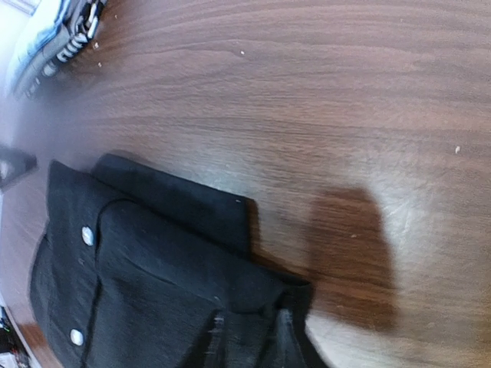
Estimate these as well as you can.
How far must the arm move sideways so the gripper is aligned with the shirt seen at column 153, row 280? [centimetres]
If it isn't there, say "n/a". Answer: 5.4 cm to the left
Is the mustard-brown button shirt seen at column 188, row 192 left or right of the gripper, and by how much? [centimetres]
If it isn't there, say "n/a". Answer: n/a
